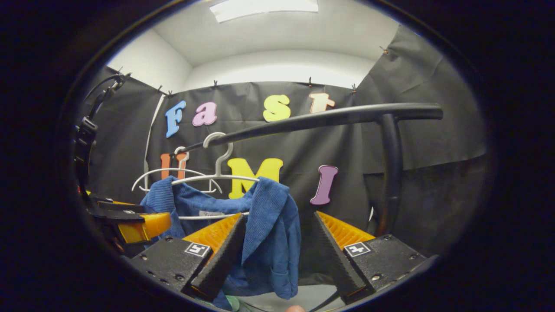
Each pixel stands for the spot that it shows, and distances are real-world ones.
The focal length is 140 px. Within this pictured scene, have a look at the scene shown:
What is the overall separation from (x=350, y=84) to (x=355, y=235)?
146.3cm

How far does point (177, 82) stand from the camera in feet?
5.66

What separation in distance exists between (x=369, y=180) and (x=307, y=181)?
1.445 ft

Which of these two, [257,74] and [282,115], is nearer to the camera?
[282,115]

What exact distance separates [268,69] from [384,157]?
2248mm

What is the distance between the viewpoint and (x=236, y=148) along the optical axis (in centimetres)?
83.6

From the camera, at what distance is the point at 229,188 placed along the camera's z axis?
2.653 ft

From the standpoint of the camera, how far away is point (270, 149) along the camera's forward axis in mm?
847

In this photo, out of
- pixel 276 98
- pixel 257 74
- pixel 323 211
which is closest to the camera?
pixel 323 211

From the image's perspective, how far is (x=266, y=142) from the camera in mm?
855

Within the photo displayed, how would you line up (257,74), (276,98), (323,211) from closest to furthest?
(323,211) < (276,98) < (257,74)

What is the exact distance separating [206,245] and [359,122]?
18.6 centimetres

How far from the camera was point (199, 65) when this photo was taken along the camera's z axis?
76.67 inches

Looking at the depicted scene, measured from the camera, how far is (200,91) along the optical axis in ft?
3.09

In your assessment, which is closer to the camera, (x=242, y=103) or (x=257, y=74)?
(x=242, y=103)

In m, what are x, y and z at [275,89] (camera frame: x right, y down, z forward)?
(-0.020, -0.630, 0.966)

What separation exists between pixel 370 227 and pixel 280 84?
138.9 cm

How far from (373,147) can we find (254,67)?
2.12 meters

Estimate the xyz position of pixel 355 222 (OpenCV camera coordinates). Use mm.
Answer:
(524, 489, 742)

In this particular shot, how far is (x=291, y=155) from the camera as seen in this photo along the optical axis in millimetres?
842

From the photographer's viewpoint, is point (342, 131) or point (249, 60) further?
point (249, 60)

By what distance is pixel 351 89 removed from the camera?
1018mm

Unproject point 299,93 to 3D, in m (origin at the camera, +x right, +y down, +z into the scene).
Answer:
(0.167, -0.586, 0.963)
